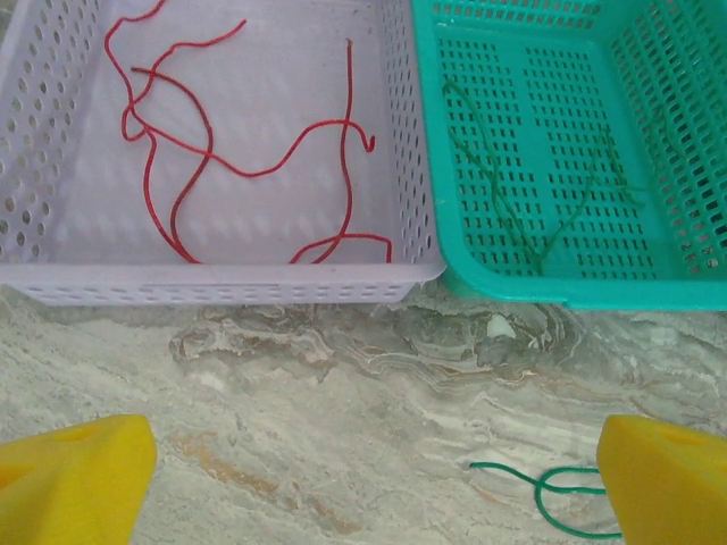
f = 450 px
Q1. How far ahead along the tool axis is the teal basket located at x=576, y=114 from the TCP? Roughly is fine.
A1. 37 centimeters

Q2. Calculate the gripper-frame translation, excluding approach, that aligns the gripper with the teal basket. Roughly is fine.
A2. 19 centimeters to the right, then 3 centimeters up

